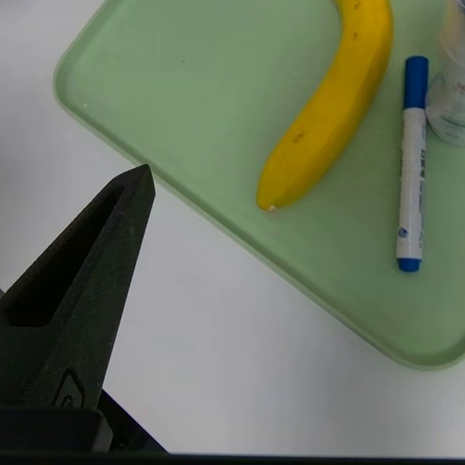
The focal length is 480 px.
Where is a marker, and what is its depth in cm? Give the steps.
Pixel: (417, 62)
Edges: (408, 272), (415, 56)
Size in the image = √((415 - 408)² + (272 - 56)²) = 216 px
Physical size ≈ 14.4 cm
Distance from the camera = focal length · physical size / size in the image = 480 · 14.4 / 216 = 32.0 cm
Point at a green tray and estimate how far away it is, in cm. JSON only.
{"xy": [196, 61], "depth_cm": 38.2}
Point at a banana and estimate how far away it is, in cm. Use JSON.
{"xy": [318, 135], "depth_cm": 30.9}
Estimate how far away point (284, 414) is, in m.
0.311
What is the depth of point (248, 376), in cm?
32.1
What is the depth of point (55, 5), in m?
0.429
